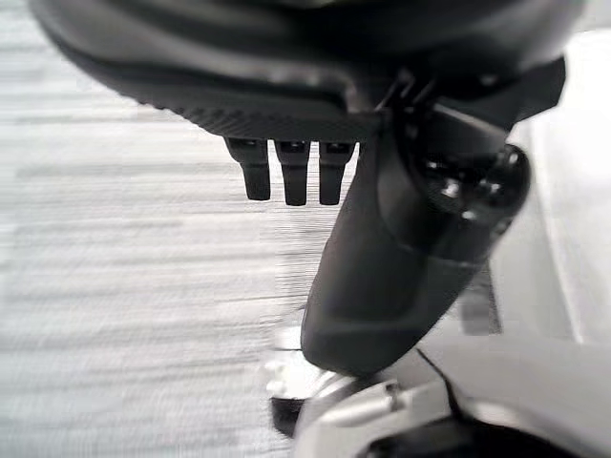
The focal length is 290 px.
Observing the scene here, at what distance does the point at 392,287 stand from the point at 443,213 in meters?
0.027

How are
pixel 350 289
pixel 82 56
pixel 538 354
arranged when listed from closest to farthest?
pixel 82 56 < pixel 350 289 < pixel 538 354

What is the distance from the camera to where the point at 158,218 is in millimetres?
537

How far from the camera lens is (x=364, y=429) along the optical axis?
0.131 metres

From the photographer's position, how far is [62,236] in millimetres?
521

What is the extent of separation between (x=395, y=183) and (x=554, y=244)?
395mm

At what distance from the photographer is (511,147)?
0.064 m

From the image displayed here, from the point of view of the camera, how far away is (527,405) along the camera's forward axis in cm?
12.9

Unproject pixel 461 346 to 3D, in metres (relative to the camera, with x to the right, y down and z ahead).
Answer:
(0.085, 0.064, 0.173)

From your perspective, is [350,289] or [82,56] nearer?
[82,56]

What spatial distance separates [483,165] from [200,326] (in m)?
0.531

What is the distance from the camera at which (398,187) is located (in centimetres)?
6.3

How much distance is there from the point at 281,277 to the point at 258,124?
47.2cm

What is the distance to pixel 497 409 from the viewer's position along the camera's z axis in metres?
0.125

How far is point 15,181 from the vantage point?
1.746 ft

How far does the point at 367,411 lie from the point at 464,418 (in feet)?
0.137

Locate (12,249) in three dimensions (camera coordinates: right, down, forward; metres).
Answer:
(-0.546, 0.017, 0.509)

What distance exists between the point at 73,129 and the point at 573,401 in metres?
0.785

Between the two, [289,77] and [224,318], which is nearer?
[289,77]

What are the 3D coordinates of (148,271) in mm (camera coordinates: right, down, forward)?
(-306, 56, 518)

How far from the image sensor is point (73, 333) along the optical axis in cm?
48.9

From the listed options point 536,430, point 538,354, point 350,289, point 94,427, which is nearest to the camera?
point 350,289

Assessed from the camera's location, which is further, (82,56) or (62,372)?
(62,372)
